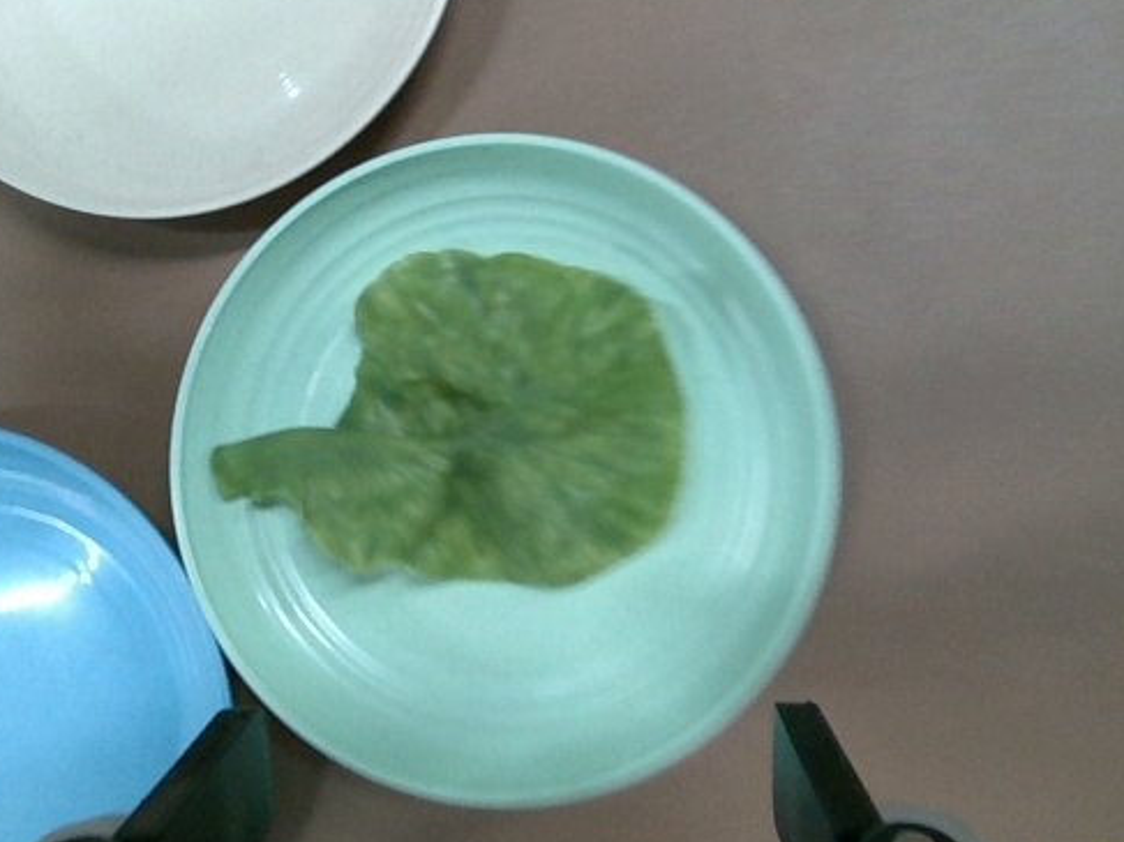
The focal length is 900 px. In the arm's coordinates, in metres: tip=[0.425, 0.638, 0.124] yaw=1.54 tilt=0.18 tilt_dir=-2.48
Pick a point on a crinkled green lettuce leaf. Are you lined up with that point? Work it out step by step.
Crinkled green lettuce leaf: at (506, 446)
Spot straight below the gripper: (583, 594)
Error right in the picture ≈ -0.022 m
Error up in the picture ≈ 0.046 m
Picture right, in the arm's axes = (cos(yaw), sin(yaw)) = (cos(1.54), sin(1.54)) = (0.031, 1.000)
Picture up, in the arm's axes = (-sin(yaw), cos(yaw)) = (-1.000, 0.031)
Move = error right × picture right + error up × picture up = -0.022 × (0.031, 1.000) + 0.046 × (-1.000, 0.031) = (-0.047, -0.021) m
Target = tip + move = (0.425, 0.638) + (-0.047, -0.021) = (0.378, 0.617) m
Length of the move = √((-0.047)² + (-0.021)²) = 0.051 m
Lined up (within 0.02 m)? 0.051 ≥ 0.02, so no
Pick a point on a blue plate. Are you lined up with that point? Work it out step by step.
Blue plate: at (28, 660)
Spot straight below the gripper: (583, 594)
Error right in the picture ≈ -0.188 m
Error up in the picture ≈ -0.026 m
Picture right, in the arm's axes = (cos(yaw), sin(yaw)) = (cos(1.54), sin(1.54)) = (0.031, 1.000)
Picture up, in the arm's axes = (-sin(yaw), cos(yaw)) = (-1.000, 0.031)
Move = error right × picture right + error up × picture up = -0.188 × (0.031, 1.000) + (-0.026) × (-1.000, 0.031) = (0.020, -0.189) m
Target = tip + move = (0.425, 0.638) + (0.020, -0.189) = (0.445, 0.449) m
Length of the move = √(0.020² + (-0.189)²) = 0.190 m
Lined up (within 0.02 m)? 0.190 ≥ 0.02, so no
